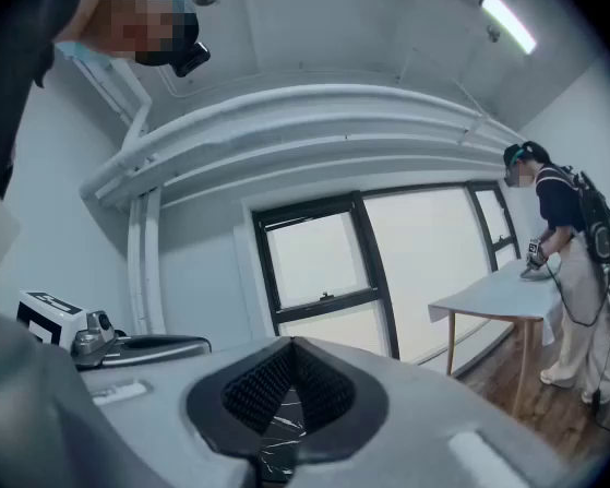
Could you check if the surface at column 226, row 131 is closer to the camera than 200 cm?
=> Yes.
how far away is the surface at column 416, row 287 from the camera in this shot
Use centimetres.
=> About 135.1 cm.
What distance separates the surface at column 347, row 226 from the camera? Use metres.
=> About 1.464 m.
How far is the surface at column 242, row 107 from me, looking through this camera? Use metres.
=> About 0.670 m.
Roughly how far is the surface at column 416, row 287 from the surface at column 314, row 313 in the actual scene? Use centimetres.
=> About 97.3 cm.
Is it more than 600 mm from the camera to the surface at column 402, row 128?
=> Yes.
